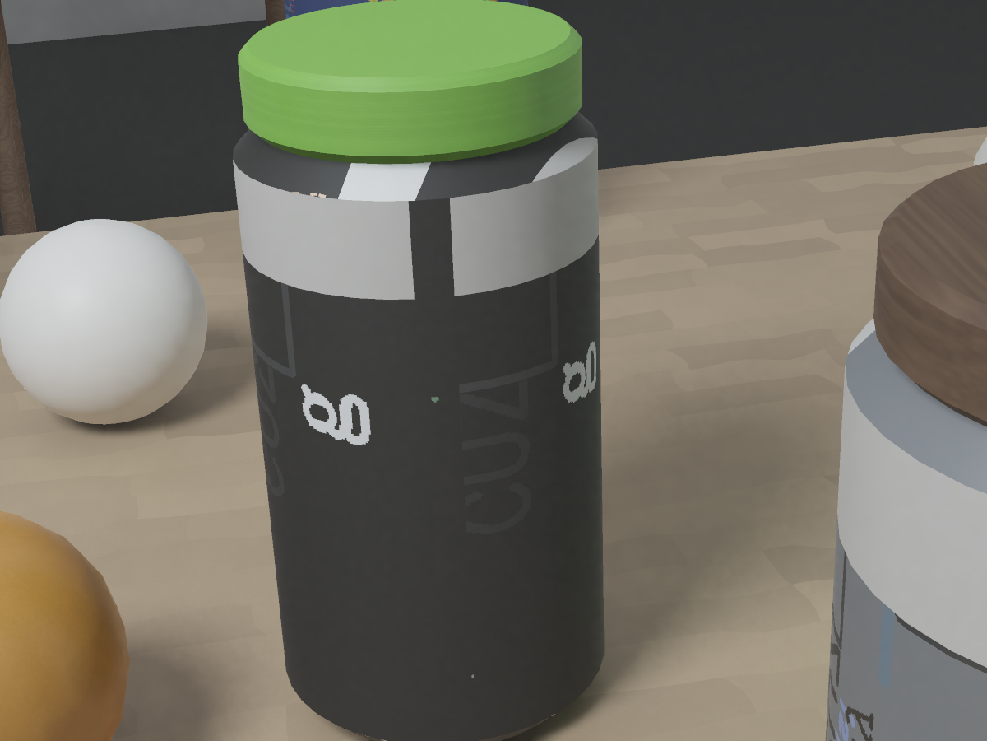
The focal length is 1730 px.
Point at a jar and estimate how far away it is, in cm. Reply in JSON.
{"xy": [427, 361], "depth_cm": 30.3}
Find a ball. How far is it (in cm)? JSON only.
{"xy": [103, 321], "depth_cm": 45.3}
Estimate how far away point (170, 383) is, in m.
0.471
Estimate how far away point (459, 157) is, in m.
0.294
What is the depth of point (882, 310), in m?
0.218
